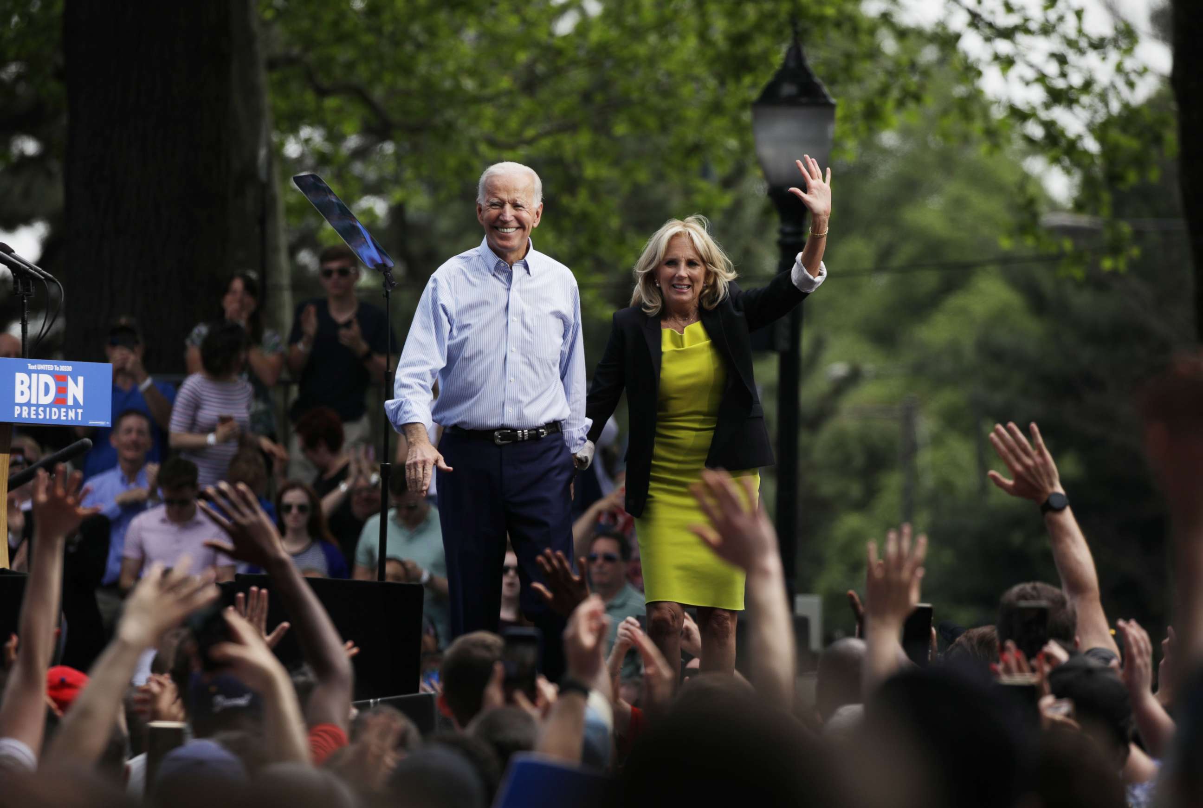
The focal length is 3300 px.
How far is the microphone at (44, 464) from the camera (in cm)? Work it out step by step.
Edges: (7, 484), (91, 441)
True span across the line of sight ≈ 32.4 cm
Span in pixels = √((91 − 7)² + (484 − 441)²) = 94 px
Depth = focal length × true span / span in pixels = 3300 × 32.4 / 94 = 1137.4 cm
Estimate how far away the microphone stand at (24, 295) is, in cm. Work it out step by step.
Edges: (23, 272), (23, 357)
True span across the line of sight ≈ 32.9 cm
Span in pixels = 357 − 272 = 85 px
Depth = focal length × true span / span in pixels = 3300 × 32.9 / 85 = 1277.3 cm
